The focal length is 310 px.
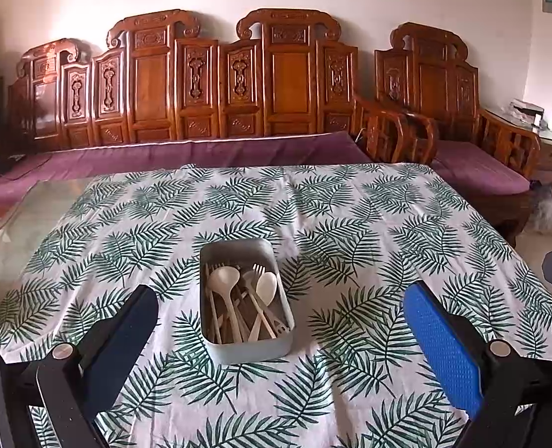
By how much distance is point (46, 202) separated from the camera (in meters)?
0.719

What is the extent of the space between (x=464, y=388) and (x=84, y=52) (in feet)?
6.186

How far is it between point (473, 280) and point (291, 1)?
1.461 metres

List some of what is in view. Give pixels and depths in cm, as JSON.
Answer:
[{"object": "leaf-print tablecloth", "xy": [357, 230], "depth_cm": 63.7}, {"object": "purple cushion", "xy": [183, 156], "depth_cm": 124.2}, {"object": "grey rectangular box", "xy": [246, 351], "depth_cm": 36.6}]

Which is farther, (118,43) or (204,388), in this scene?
(118,43)

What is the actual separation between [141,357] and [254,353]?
16.6cm

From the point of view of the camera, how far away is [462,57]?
1325 mm

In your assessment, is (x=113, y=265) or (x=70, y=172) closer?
(x=113, y=265)

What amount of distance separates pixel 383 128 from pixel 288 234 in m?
0.741

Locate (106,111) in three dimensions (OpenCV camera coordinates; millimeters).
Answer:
(-902, -577, 1348)

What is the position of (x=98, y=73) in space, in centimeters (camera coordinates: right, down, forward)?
(-95.4, -77.7, 127.2)

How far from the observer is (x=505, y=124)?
121.2cm

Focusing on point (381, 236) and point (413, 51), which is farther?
point (413, 51)

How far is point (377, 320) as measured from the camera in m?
0.442

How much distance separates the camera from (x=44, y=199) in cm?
72.8

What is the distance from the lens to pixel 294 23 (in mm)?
1249

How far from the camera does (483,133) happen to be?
141.2 cm

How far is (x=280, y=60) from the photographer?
1.330 m
